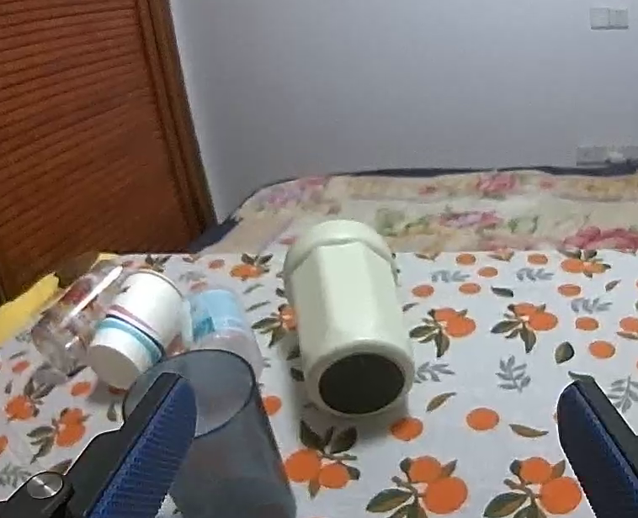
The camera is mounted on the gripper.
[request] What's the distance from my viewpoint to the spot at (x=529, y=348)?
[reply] approximately 35.4 cm
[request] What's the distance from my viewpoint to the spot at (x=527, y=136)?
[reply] approximately 206.7 cm
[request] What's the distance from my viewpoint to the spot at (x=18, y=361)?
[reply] approximately 45.1 cm
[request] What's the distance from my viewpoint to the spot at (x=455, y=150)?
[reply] approximately 219.5 cm
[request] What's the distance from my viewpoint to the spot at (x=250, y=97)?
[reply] approximately 236.9 cm
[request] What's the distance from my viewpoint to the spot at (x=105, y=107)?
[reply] approximately 115.9 cm
